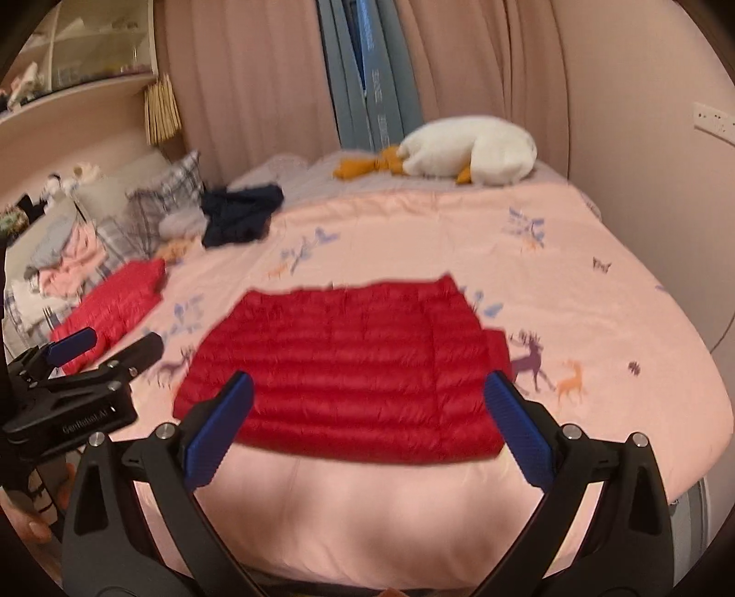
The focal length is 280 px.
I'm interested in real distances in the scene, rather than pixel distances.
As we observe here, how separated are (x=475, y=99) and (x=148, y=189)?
162.2 cm

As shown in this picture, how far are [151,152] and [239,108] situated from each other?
25.41 inches

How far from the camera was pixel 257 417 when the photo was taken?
11.04 inches

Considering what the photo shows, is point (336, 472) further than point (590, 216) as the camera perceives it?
No

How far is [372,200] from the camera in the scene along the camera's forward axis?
807 mm

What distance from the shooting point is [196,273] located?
0.749 meters

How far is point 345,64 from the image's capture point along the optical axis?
1.076m

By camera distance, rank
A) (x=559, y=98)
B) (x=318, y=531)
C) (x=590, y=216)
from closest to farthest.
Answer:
(x=318, y=531), (x=590, y=216), (x=559, y=98)

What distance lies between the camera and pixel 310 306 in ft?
1.328

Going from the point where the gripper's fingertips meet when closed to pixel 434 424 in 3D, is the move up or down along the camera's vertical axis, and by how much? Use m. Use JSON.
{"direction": "down", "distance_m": 0.095}

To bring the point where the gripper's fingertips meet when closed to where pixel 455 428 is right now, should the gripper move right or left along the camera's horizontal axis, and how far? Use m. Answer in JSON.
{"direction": "right", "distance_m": 0.086}

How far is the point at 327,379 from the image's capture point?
0.292 metres

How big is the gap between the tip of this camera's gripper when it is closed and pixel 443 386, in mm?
185

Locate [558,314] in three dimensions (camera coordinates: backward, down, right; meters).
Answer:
(-0.395, 0.037, 0.318)

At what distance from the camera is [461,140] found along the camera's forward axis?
774mm

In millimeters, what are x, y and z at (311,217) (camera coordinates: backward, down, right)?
(-849, -233, -176)

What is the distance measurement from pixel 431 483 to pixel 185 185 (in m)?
1.549

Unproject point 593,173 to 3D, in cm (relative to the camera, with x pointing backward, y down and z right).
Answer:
(-99.4, -59.8, 113.7)

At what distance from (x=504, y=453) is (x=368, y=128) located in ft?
4.942

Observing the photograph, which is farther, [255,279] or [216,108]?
[216,108]

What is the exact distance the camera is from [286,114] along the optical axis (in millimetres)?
1295

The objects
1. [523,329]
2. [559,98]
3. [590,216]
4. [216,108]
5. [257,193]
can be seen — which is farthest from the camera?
[216,108]

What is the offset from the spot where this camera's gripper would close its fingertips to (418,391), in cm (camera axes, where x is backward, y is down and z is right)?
(-15.1, 6.8, 5.2)

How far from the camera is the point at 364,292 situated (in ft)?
1.397

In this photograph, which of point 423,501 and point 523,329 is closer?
point 423,501

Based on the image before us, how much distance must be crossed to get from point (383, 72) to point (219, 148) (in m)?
1.057

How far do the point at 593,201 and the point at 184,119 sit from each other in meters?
2.409
